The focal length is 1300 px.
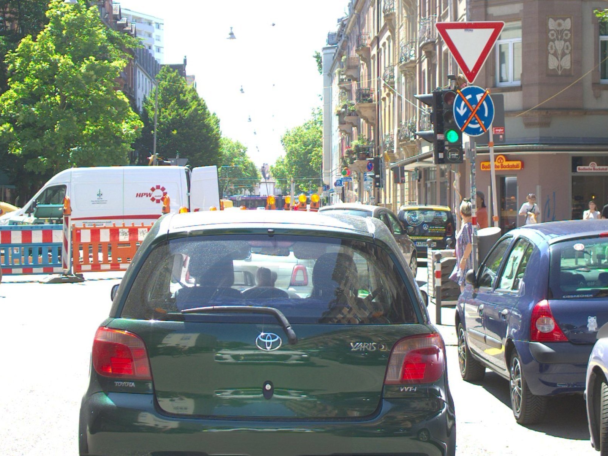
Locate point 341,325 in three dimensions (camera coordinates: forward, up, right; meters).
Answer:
(5.40, -0.40, 0.15)

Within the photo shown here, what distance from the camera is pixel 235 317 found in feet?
18.2

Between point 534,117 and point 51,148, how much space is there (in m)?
16.6

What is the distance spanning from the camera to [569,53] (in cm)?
4000

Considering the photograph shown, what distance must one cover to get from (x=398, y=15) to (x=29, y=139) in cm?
2831

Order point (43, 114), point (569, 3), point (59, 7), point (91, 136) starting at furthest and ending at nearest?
point (59, 7)
point (91, 136)
point (43, 114)
point (569, 3)

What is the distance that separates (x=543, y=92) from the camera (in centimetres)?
4001

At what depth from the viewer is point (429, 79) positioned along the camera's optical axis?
56828 millimetres

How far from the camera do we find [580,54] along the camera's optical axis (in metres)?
40.0

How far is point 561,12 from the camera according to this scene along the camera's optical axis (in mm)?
39937

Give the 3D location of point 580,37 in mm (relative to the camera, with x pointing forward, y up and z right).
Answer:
(39936, 5795, 8447)

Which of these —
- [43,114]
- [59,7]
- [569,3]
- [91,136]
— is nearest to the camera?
[569,3]

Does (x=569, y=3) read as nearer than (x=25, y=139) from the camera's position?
Yes

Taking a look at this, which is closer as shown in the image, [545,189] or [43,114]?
[545,189]

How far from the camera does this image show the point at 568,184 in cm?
4003

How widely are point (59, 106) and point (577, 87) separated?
17.9 m

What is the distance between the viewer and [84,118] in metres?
45.4

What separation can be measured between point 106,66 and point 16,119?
5.18 m

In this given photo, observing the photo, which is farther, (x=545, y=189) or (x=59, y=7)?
(x=59, y=7)

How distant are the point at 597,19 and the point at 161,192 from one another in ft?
47.1

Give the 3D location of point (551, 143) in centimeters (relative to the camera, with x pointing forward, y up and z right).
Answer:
(4009, 259, 761)

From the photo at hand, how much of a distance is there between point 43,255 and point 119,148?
1609 cm

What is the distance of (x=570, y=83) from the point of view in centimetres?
3992
